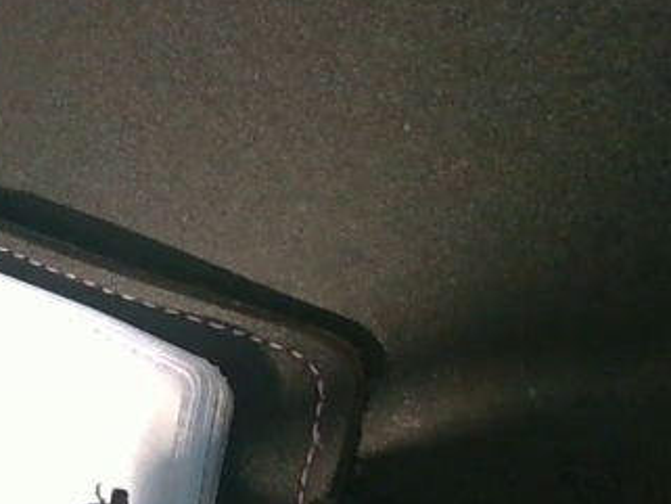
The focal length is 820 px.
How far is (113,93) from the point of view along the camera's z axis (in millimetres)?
100

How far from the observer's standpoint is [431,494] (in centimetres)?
9.1

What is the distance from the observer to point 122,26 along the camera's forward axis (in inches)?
3.85

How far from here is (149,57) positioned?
0.097 metres

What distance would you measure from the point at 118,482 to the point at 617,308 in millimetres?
60

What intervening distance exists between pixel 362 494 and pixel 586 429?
0.026 meters

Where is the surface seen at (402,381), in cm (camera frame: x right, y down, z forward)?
(0.7, 1.4, 9.0)

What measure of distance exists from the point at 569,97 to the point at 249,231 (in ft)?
0.121

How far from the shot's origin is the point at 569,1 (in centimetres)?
7.8

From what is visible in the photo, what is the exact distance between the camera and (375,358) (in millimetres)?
91

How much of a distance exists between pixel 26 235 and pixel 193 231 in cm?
2.8

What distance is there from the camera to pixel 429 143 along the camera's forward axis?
0.085m

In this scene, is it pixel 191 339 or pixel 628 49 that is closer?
pixel 628 49

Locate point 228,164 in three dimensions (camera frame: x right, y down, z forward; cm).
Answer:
(-1.2, -1.0, 9.5)

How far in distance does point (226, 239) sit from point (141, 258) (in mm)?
13

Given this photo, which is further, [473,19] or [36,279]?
[36,279]

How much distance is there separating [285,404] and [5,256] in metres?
0.045

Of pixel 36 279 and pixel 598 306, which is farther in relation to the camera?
pixel 36 279

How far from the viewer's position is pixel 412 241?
8.7cm

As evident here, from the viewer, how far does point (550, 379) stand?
84 millimetres

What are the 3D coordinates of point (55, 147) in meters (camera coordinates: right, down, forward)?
(-0.037, -0.014, 0.106)
